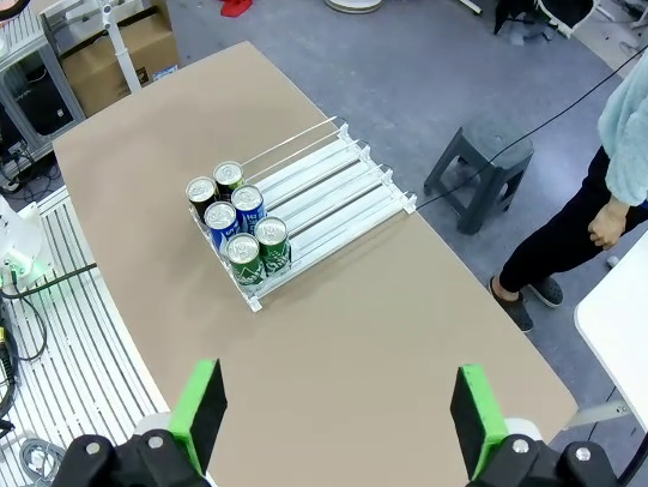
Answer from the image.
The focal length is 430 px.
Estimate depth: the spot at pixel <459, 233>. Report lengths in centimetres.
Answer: ~186.6 cm
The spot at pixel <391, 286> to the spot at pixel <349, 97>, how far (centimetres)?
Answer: ~165.9 cm
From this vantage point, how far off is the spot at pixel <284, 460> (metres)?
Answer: ~0.636 m
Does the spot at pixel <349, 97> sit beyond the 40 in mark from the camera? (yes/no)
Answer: Yes
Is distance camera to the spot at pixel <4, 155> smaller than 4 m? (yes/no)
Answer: Yes
